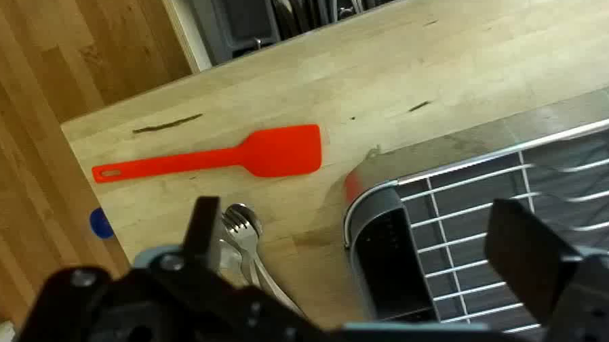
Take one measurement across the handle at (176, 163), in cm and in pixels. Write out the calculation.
Real size ~ 17.0 cm
Edges: (93, 175), (238, 155)
Size in pixels = sqrt((238 - 93)**2 + (175 - 155)**2) = 146 px
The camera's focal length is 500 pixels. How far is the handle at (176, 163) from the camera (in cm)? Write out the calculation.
Depth = focal length * real size / size in pixels = 500 * 17.0 / 146 = 58.2 cm
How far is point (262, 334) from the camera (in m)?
0.085
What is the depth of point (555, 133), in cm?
38.6
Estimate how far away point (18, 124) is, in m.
1.570
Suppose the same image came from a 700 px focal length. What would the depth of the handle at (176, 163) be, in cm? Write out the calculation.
Depth = focal length * real size / size in pixels = 700 * 17.0 / 146 = 81.5 cm
